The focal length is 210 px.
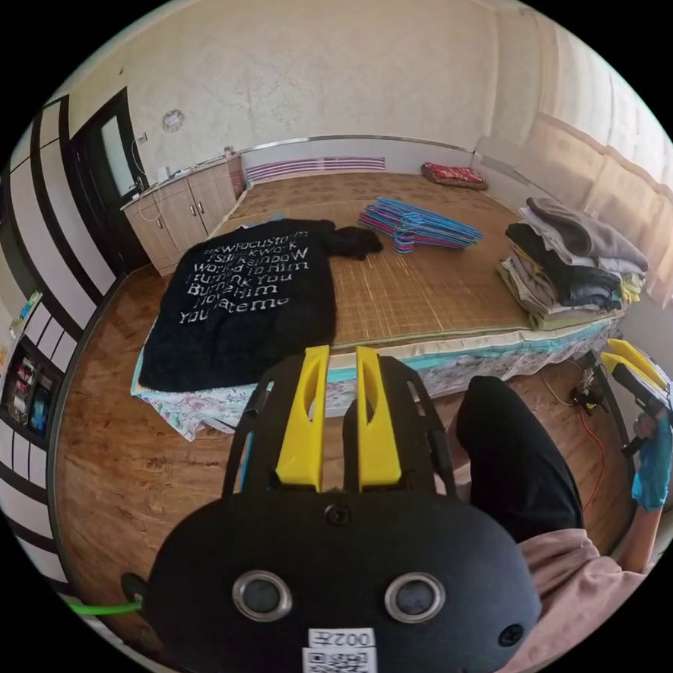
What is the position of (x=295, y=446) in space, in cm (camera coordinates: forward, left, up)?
(6.9, 1.5, -3.8)

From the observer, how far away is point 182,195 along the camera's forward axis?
126.5 cm

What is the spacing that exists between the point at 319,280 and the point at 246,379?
1.004ft

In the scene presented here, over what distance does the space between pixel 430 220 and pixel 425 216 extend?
2.3 cm

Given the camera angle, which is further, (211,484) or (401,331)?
(211,484)

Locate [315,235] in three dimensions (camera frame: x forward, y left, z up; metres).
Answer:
(0.710, 0.077, 0.356)

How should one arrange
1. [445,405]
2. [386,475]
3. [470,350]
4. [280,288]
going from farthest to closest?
1. [445,405]
2. [280,288]
3. [470,350]
4. [386,475]

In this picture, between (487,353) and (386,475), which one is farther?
(487,353)

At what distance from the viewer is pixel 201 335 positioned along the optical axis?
468 millimetres

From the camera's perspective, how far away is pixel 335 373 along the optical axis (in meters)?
0.427

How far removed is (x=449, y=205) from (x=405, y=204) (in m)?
0.639

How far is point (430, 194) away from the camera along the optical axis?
4.083ft

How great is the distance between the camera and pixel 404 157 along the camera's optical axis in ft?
5.107

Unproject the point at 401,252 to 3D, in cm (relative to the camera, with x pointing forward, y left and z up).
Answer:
(70.1, -22.6, 29.5)

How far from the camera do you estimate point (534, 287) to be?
1.545ft

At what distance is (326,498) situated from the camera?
0.157 ft

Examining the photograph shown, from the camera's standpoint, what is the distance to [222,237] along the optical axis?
0.808 m

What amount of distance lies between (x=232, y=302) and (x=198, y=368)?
0.192m

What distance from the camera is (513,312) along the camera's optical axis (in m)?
0.517

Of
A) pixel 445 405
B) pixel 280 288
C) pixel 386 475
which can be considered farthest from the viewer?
pixel 445 405

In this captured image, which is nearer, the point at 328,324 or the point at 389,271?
the point at 328,324

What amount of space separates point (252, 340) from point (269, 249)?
40.3 cm

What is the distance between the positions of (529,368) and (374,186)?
147.4cm
